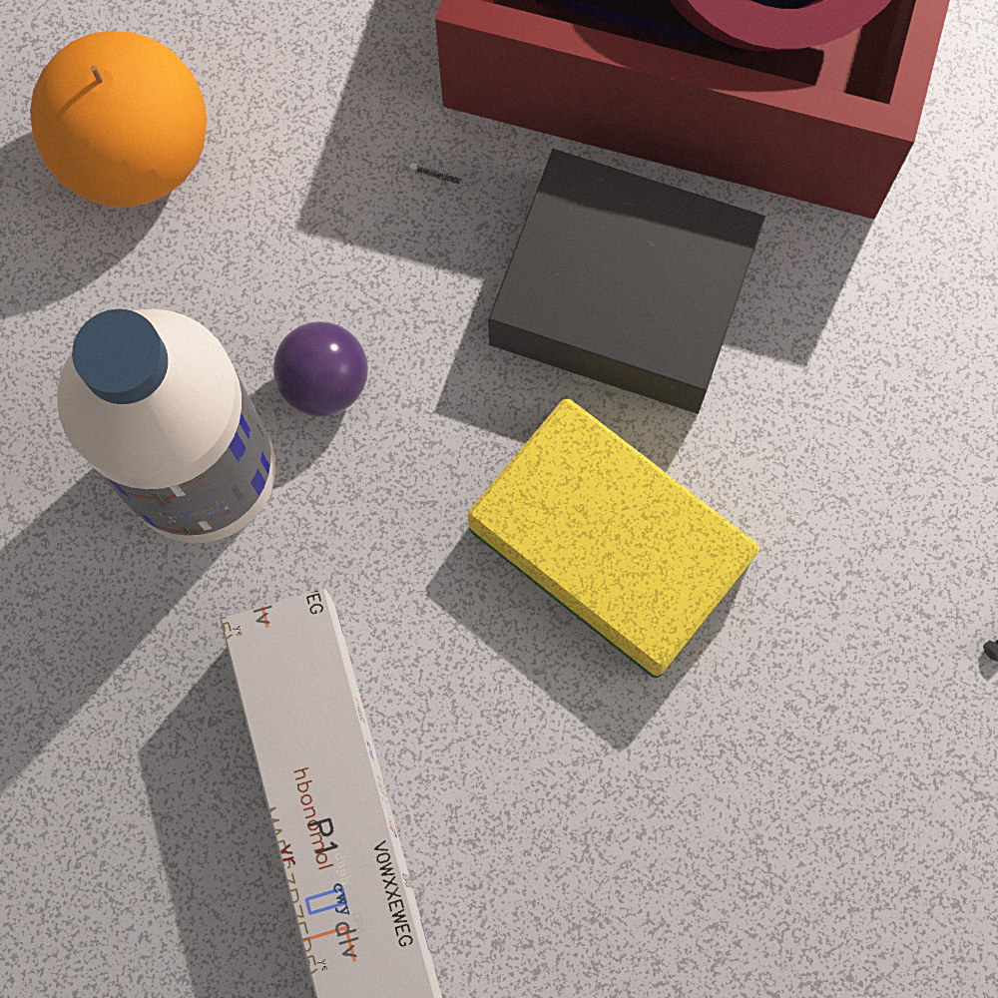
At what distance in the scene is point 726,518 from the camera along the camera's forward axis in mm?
693

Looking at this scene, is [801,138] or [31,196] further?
[31,196]

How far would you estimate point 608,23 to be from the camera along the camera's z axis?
748 mm

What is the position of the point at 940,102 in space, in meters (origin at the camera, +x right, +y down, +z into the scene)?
(0.200, -0.179, 0.740)

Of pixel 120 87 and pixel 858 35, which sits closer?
pixel 120 87

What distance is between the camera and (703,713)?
67.3 cm

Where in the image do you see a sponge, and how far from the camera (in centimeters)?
[611,537], 66.5 centimeters

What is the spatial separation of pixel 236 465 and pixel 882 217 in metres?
0.309

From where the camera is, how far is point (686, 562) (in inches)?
26.08

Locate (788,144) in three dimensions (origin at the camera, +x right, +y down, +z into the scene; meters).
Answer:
(0.121, -0.148, 0.684)

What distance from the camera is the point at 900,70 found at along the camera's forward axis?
66.1 cm

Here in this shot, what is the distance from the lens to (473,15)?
67.0cm

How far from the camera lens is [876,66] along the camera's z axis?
0.742 meters

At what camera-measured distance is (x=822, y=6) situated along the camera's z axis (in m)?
0.646

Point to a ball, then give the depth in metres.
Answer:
(320, 368), 0.671 metres

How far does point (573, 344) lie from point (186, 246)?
18.3 cm

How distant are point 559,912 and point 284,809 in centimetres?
11.9
